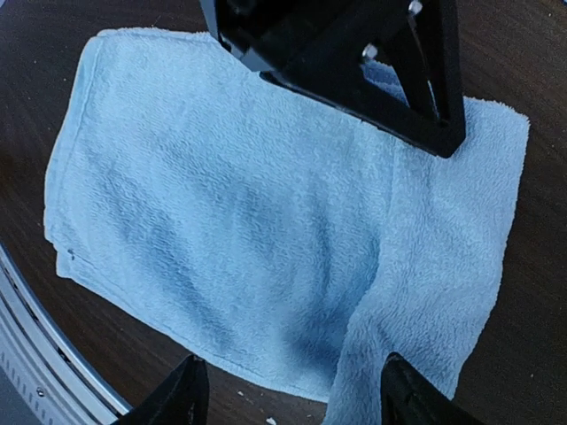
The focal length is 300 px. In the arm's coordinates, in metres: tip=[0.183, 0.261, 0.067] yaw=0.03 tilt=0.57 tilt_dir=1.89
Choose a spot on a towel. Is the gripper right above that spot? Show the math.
Towel: at (298, 245)
Spot straight below the gripper: (310, 334)
Error right in the picture ≈ -0.005 m
Error up in the picture ≈ 0.044 m
Picture right, in the arm's axes = (cos(yaw), sin(yaw)) = (cos(0.03), sin(0.03)) = (1.000, 0.030)
Picture up, in the arm's axes = (-sin(yaw), cos(yaw)) = (-0.030, 1.000)
Move = error right × picture right + error up × picture up = -0.005 × (1.000, 0.030) + 0.044 × (-0.030, 1.000) = (-0.006, 0.044) m
New position = tip + move = (0.183, 0.261) + (-0.006, 0.044) = (0.177, 0.305) m
Distance to move = √((-0.006)² + 0.044²) = 0.044 m
Lined up (within 0.02 m)? 0.044 ≥ 0.02, so no
